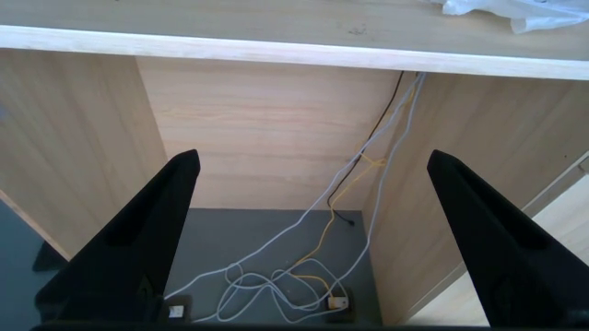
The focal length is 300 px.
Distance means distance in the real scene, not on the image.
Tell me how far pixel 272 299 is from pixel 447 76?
2.945ft

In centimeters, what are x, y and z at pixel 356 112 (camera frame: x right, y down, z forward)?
(19.5, -16.1, 96.0)

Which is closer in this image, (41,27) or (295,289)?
(41,27)

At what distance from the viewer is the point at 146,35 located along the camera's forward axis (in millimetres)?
272

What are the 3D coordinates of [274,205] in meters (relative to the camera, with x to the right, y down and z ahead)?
(-0.081, 0.170, 1.301)

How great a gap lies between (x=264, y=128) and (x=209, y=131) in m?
0.176

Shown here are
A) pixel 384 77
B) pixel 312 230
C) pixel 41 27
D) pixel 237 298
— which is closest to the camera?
pixel 41 27

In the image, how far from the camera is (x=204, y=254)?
3.887 ft

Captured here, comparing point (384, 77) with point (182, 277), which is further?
point (182, 277)

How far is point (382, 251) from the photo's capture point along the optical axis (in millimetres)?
1097

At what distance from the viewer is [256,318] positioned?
106.5 centimetres

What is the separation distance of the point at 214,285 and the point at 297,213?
0.434 meters

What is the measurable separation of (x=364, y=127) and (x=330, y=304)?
0.633 metres

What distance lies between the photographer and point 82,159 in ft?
1.953

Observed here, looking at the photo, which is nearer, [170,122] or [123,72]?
[123,72]

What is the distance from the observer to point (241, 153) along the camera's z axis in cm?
107.4

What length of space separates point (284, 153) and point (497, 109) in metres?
0.649

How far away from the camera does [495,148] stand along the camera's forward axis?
1.940 ft

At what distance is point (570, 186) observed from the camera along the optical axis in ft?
1.515

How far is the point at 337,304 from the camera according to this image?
3.572ft

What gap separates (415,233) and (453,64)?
0.677 m

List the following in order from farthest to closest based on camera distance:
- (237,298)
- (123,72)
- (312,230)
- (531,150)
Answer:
(312,230)
(237,298)
(123,72)
(531,150)

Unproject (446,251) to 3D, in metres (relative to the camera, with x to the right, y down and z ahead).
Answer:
(0.364, 0.205, 0.727)
